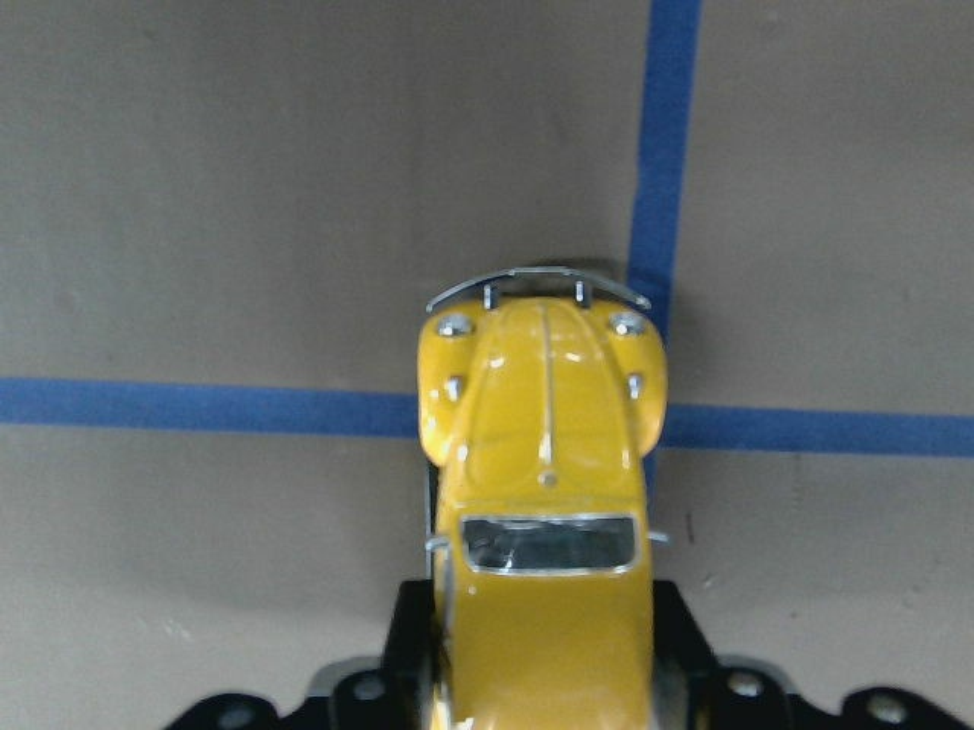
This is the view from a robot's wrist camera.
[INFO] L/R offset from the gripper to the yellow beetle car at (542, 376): 0.1 inches left
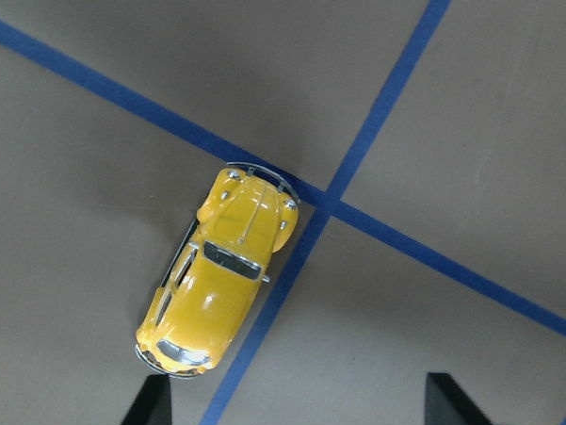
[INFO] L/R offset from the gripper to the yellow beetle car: 0.9 inches left
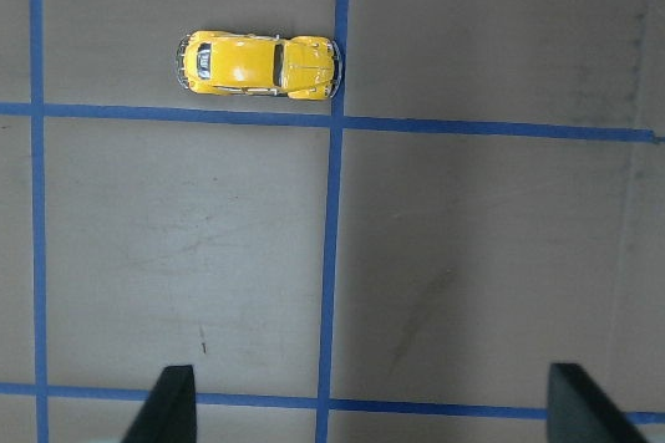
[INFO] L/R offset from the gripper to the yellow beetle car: 3.7 inches left
